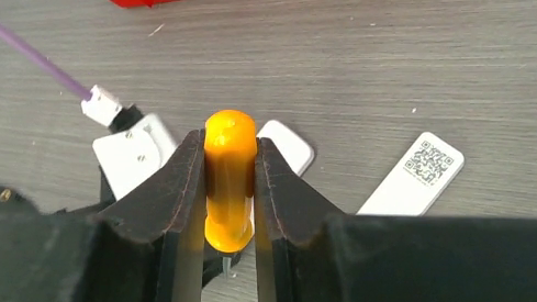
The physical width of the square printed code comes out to 1.0 inches.
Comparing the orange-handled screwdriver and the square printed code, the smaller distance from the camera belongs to the orange-handled screwdriver.
